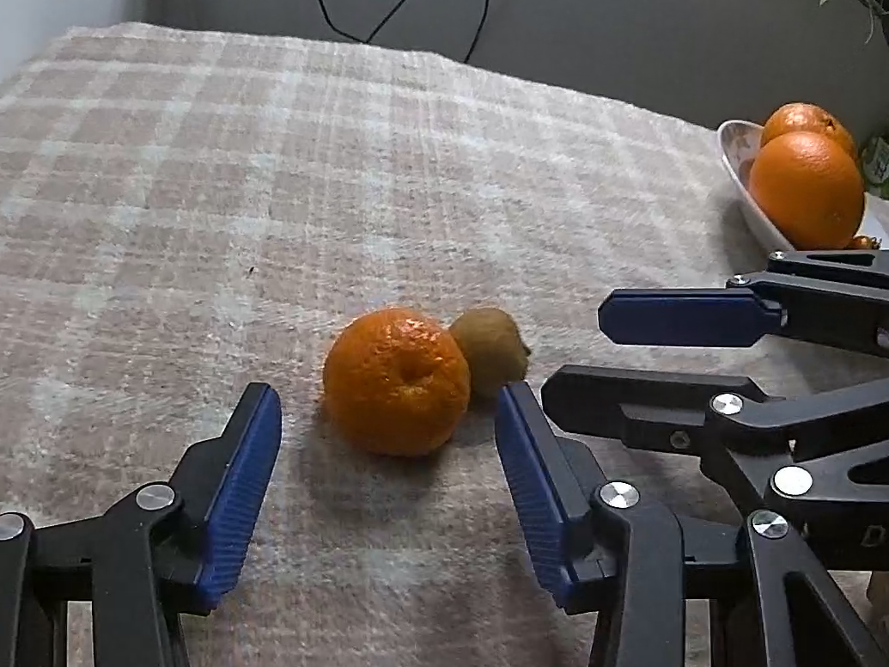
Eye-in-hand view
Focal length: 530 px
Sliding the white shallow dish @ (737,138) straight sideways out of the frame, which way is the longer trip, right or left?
left
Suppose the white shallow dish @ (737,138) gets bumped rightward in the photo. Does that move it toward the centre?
no
